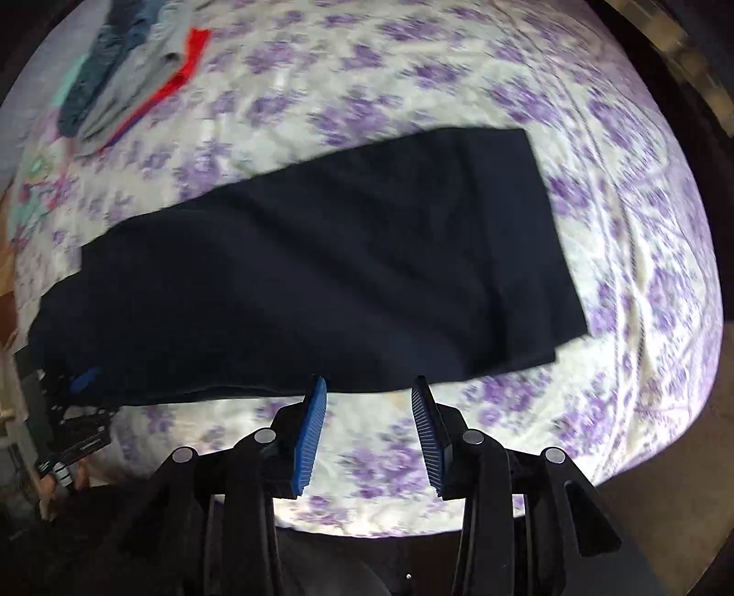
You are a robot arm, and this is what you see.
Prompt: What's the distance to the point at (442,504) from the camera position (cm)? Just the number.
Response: 18.0

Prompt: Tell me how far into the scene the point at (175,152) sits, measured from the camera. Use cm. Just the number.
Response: 21.7

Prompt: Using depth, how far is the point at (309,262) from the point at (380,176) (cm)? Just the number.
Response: 8.0

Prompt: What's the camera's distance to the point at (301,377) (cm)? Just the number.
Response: 19.2

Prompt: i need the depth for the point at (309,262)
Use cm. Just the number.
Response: 19.3

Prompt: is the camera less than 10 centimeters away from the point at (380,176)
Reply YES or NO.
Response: NO.

